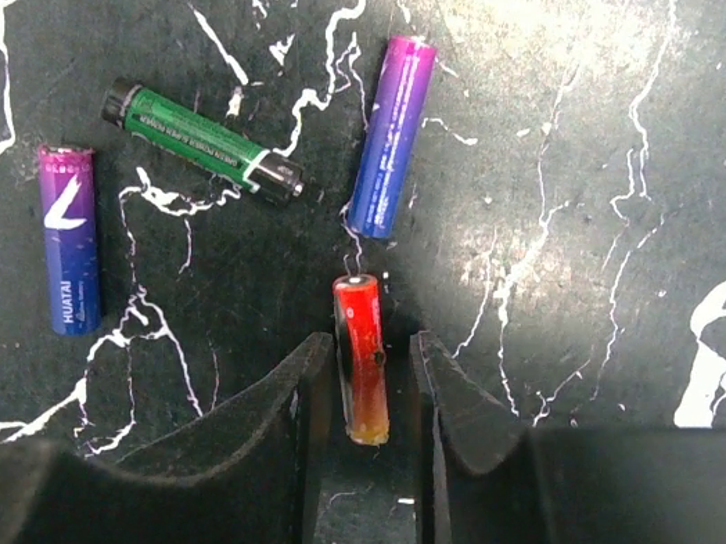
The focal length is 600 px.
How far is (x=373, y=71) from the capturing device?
0.131 m

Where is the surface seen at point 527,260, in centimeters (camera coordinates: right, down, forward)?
(4.0, -0.3, 14.5)

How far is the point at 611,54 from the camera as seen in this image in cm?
12.9

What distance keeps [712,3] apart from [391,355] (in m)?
0.109

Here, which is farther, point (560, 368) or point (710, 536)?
point (560, 368)

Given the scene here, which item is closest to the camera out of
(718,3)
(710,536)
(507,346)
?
(710,536)

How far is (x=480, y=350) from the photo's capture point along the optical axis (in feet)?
0.504

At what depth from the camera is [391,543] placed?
0.175 meters

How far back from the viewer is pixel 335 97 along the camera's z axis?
5.24 inches

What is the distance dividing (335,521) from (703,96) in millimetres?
146

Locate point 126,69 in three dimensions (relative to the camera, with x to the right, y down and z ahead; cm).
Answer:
(-5.0, -4.3, 13.2)

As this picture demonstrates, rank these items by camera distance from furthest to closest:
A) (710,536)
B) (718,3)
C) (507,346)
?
(507,346) > (718,3) > (710,536)

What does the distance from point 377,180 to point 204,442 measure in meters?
0.069

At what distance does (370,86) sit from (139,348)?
0.086 meters

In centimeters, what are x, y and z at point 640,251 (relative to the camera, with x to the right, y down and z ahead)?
(6.9, -0.5, 14.4)

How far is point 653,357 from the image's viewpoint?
154 mm

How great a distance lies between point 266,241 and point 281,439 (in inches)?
2.51

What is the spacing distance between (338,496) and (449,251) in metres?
0.078

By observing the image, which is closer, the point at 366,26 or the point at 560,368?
the point at 366,26

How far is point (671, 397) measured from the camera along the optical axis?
158 mm

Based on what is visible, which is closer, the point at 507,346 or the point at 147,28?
the point at 147,28

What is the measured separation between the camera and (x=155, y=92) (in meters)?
0.133

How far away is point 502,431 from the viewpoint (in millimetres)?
83
